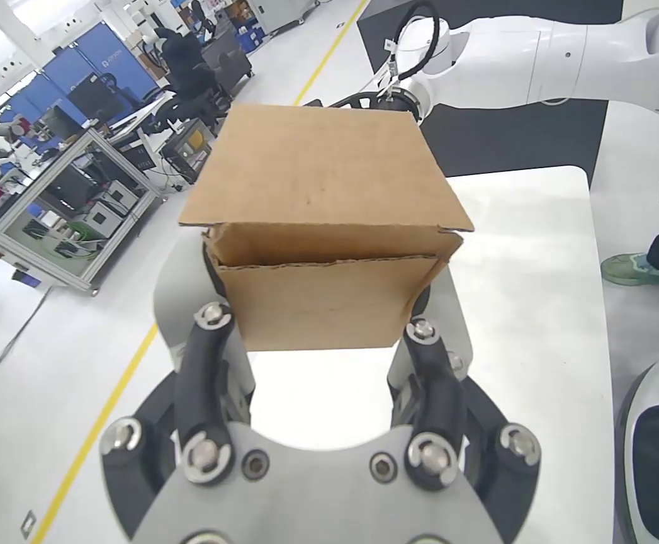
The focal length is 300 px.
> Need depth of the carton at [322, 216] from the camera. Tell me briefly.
Looks like 0.09m.
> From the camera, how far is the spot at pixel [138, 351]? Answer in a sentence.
It's roughly 1.91m from the lens.
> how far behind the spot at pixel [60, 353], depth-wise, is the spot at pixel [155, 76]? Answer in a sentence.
The spot at pixel [155, 76] is farther by 4.23m.
